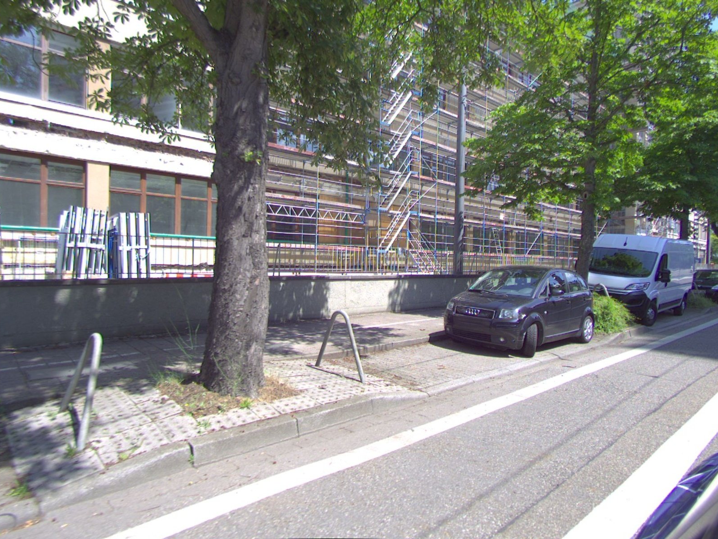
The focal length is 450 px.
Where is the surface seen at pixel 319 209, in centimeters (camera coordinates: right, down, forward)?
(-198, -287, 2223)

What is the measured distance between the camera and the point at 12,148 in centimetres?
1340

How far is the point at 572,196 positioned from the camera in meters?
14.2

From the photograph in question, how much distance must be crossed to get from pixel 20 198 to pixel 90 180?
6266mm

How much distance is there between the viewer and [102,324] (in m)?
7.33

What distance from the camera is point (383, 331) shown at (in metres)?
8.89

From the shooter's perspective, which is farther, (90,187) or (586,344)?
(90,187)

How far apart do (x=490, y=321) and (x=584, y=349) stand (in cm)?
245

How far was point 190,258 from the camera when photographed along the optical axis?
57.4 feet

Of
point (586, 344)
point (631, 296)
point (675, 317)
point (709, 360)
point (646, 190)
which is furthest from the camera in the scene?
point (646, 190)

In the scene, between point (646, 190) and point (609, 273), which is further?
point (646, 190)

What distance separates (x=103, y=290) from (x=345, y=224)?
16427 mm

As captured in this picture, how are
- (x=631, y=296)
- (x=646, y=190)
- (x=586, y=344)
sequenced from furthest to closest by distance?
1. (x=646, y=190)
2. (x=631, y=296)
3. (x=586, y=344)

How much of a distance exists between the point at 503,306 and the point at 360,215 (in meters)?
14.4

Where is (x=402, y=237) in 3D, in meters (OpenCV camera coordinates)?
(2.53, -1.80, 26.52)

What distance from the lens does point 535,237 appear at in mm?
40125

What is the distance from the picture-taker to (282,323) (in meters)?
9.43

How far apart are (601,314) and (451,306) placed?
4.40 m

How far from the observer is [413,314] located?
11.7m

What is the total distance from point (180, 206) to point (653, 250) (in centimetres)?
2106

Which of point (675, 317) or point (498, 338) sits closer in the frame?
point (498, 338)

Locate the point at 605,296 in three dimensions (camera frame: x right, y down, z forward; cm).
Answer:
(602, 64, 1132)

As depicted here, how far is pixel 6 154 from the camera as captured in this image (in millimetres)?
13770
